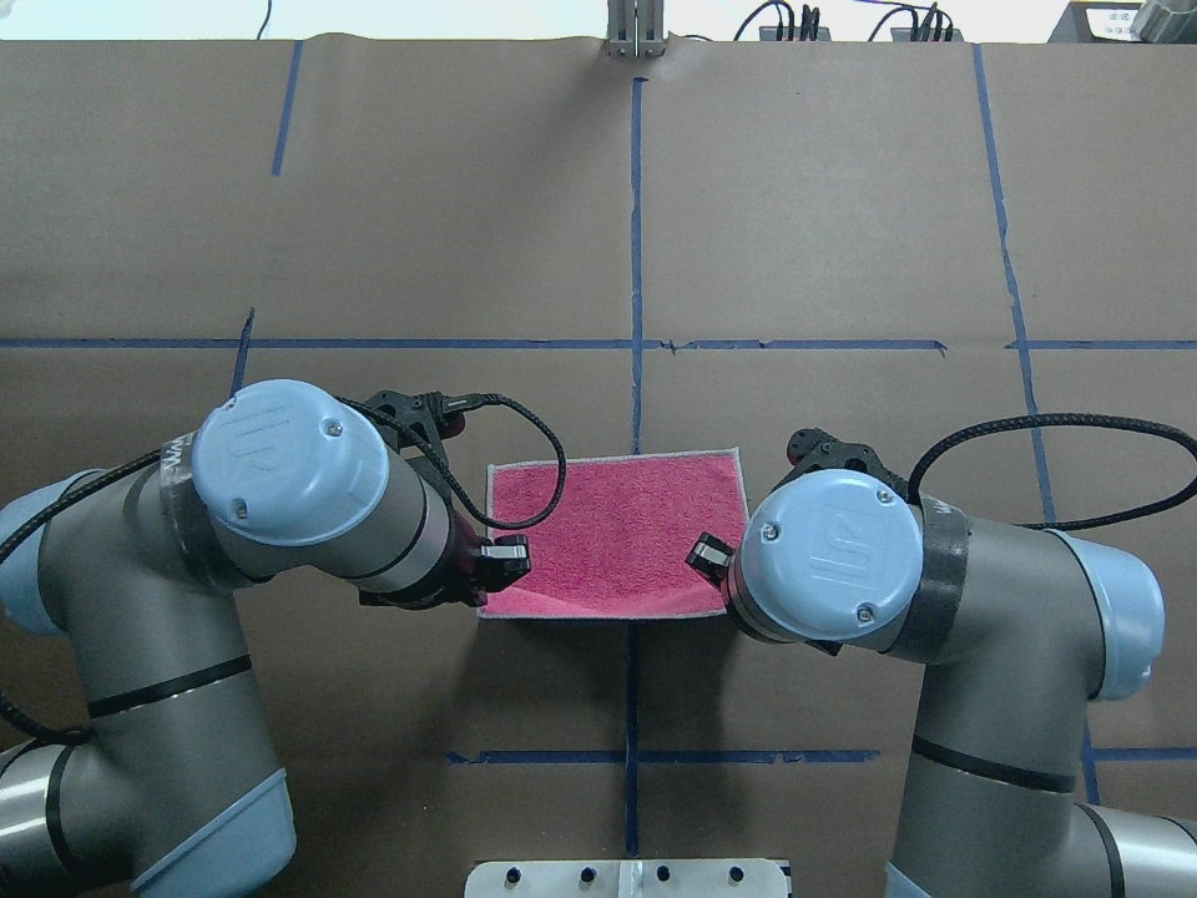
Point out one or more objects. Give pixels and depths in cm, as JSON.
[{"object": "black flat box", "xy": [1080, 23], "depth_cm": 110.8}, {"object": "aluminium frame post", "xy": [635, 28], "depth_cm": 98.9}, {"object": "silver metal cylinder", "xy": [1157, 21], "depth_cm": 107.8}]
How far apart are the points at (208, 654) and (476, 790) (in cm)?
37.7
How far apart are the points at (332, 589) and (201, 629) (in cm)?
38.7
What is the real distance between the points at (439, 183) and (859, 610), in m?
0.771
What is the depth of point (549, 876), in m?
0.707
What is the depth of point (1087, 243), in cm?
94.1
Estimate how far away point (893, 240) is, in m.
0.942
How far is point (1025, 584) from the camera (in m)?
0.399
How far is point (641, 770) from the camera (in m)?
0.755
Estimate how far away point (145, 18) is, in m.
1.186
